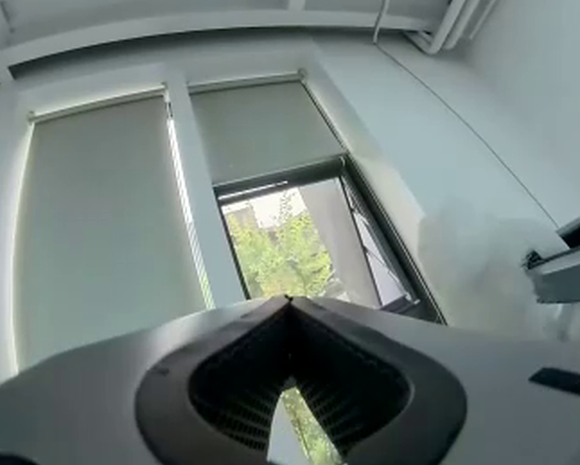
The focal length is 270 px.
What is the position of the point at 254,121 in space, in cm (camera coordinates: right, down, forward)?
(-18.4, -56.0, 128.3)

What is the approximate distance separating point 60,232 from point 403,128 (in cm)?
156.3

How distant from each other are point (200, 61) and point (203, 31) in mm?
274

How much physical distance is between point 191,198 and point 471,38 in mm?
2353

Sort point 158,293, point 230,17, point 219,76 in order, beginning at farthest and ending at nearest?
point 219,76 → point 230,17 → point 158,293

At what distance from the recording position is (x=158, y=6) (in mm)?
1005

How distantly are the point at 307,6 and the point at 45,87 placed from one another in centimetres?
150.1

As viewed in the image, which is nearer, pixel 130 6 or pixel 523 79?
pixel 130 6

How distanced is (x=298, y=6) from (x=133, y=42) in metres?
0.941

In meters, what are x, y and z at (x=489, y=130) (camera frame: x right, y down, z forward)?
(1.194, -0.553, 1.319)

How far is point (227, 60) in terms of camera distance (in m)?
1.212

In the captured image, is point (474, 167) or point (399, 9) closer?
point (474, 167)

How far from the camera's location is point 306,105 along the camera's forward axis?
1.394 metres

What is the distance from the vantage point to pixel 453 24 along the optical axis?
141.0 cm

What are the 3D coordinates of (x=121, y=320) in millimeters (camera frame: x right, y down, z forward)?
(-562, 319, 843)

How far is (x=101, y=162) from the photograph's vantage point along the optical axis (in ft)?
3.379

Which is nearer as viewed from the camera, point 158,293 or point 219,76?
point 158,293

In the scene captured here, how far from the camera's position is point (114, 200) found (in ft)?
3.235

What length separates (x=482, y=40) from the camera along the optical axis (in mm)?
1502

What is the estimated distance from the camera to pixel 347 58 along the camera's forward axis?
134.6cm

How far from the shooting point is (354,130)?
47.61 inches

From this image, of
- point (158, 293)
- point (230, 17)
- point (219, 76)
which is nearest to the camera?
point (158, 293)

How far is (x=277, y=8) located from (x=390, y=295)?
5.292 ft
